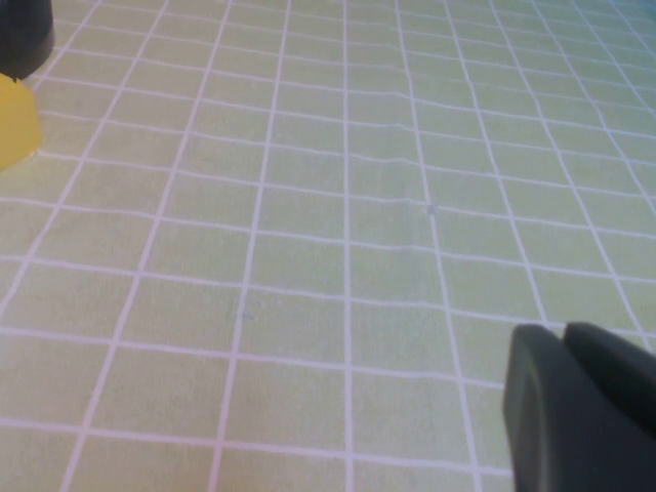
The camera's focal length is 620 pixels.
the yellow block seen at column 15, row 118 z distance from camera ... 34.5 cm
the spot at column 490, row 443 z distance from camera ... 28.5 cm
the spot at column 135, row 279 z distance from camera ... 32.1 cm
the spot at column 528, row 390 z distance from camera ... 10.6 cm
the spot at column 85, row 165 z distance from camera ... 36.6 cm
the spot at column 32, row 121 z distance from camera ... 35.8 cm
